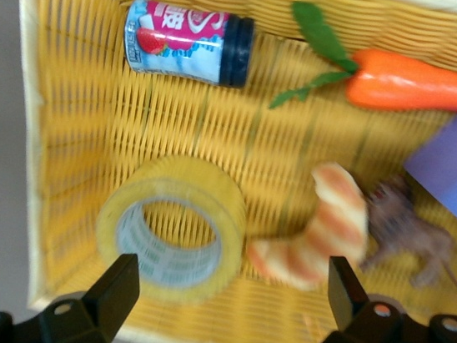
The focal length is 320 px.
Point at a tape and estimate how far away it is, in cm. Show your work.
Location: (177, 274)
Edge pixels: (126, 181), (232, 277)
Size in the image = sqrt((232 - 126)^2 + (277 - 181)^2) = 143 px
Actual size ≈ 11.0 cm
Depth = focal length * actual size / size in the image = 320 * 11.0 / 143 = 24.6 cm
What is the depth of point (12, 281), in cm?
32.2
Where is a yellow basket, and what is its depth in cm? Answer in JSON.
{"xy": [102, 118], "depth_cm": 26.2}
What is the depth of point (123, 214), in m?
0.24
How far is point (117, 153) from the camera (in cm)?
27.6
